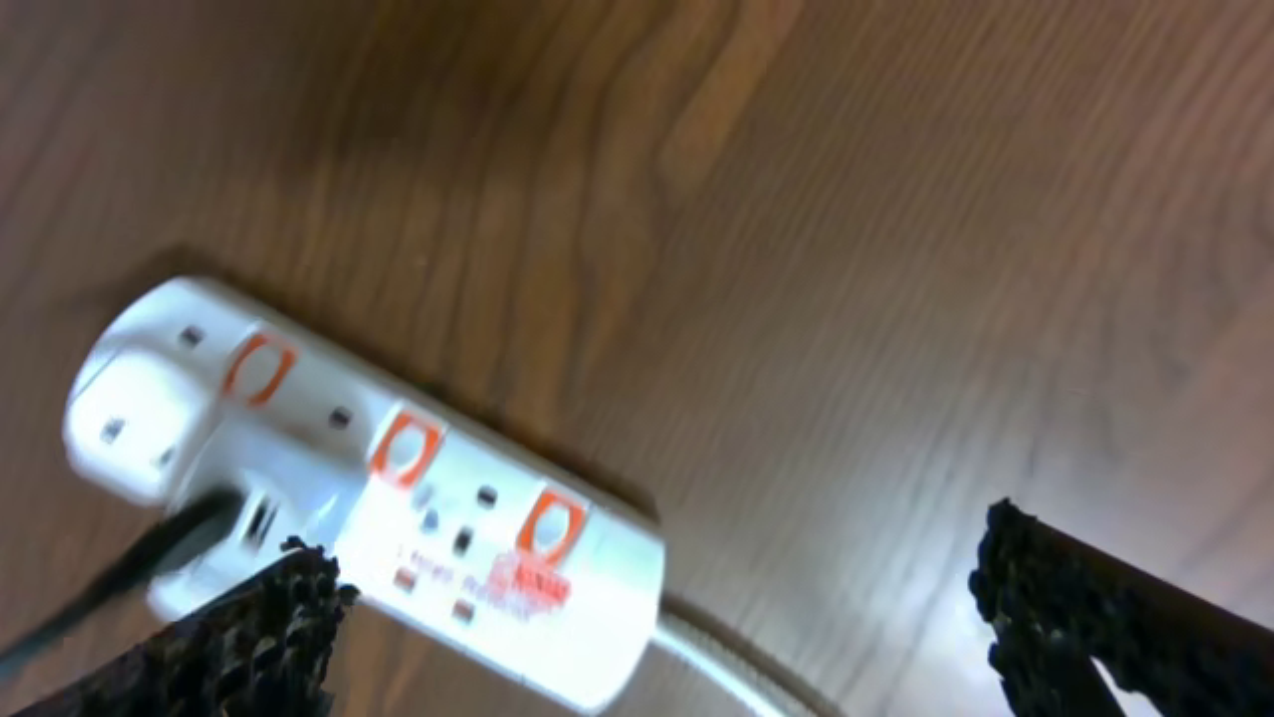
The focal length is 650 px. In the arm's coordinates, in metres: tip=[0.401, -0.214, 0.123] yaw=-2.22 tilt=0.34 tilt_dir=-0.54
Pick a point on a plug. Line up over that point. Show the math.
Plug: at (140, 411)
Going straight down, the gripper lands at: (646, 418)
Error right in the picture ~ -0.158 m
Error up in the picture ~ 0.007 m
Picture right, in the arm's axes = (cos(yaw), sin(yaw)) = (cos(-2.22), sin(-2.22)) = (-0.605, -0.797)
Picture up, in the arm's axes = (-sin(yaw), cos(yaw)) = (0.797, -0.605)
Move = error right * picture right + error up * picture up = -0.158 * (-0.605, -0.797) + 0.007 * (0.797, -0.605) = (0.101, 0.122) m
New position = tip + move = (0.401, -0.214) + (0.101, 0.122) = (0.502, -0.092) m
Distance to move = sqrt(0.101**2 + 0.122**2) = 0.158 m
Lined up before the move (within 0.02 m)? 0.158 >= 0.02, so no
